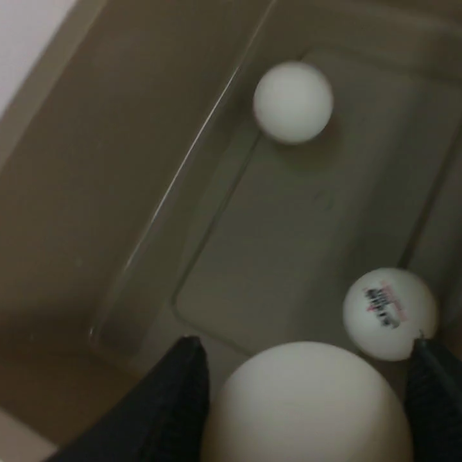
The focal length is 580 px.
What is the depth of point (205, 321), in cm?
31.8
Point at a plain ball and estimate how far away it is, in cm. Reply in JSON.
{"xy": [292, 101], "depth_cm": 29.3}
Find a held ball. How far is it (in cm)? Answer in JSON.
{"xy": [307, 404], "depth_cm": 11.0}
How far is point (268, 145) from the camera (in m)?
0.35
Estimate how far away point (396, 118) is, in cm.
34.4
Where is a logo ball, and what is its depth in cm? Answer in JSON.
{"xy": [389, 313], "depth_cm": 26.0}
